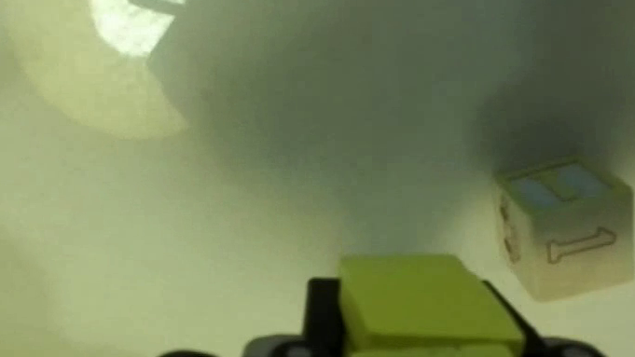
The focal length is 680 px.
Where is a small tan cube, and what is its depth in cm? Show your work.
Location: (565, 234)
Opposite edges: (554, 162), (584, 293)
Size in the image = sqrt((584 - 554)^2 + (293 - 162)^2) = 134 px
Real size: about 4.0 cm
Depth = focal length * real size / size in the image = 680 * 4.0 / 134 = 20.3 cm
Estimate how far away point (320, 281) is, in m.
0.16
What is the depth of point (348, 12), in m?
0.18
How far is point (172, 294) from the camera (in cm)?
22.8
